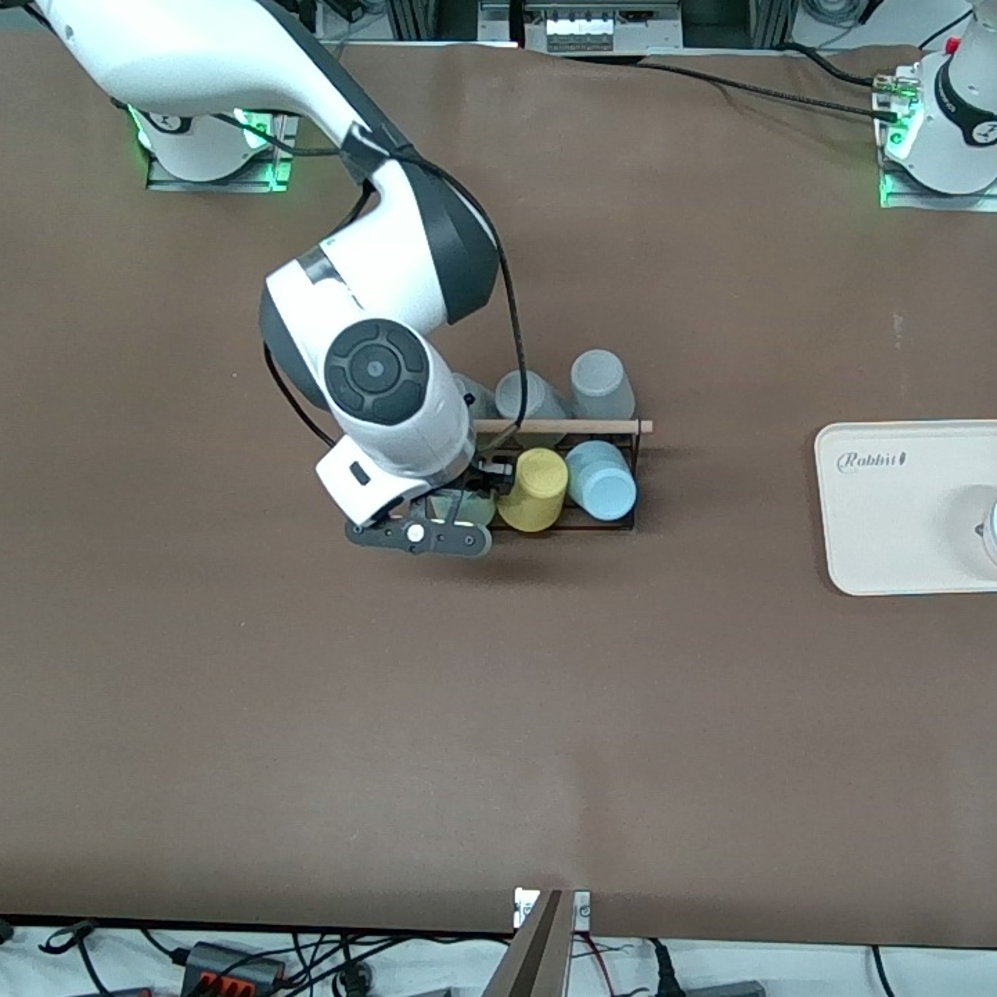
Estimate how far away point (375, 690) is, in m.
1.044
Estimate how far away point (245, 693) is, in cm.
104.1
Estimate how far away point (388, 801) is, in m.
1.004
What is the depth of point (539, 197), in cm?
125.1
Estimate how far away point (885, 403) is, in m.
1.160
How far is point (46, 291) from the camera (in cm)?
121.8
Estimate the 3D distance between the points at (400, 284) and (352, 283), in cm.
3.3
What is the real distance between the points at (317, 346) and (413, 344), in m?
0.068
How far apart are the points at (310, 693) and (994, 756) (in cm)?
78.1
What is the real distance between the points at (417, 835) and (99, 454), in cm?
62.1
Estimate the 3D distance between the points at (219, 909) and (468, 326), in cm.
74.8
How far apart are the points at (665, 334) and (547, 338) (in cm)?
15.6
